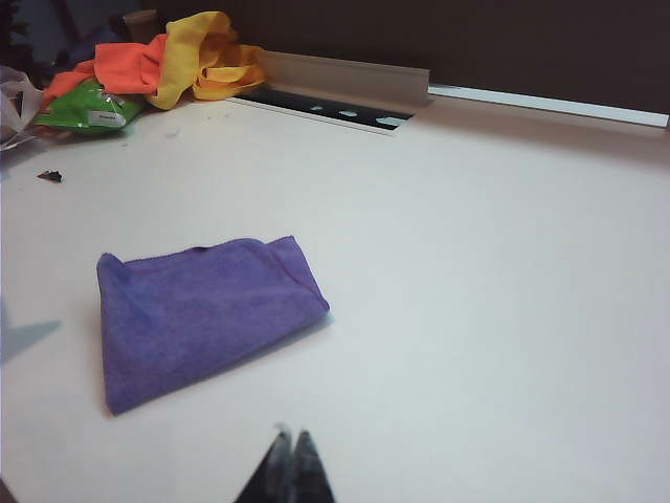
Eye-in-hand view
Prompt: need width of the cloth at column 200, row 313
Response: About 0.187 meters.

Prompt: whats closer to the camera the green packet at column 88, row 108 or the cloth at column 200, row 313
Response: The cloth.

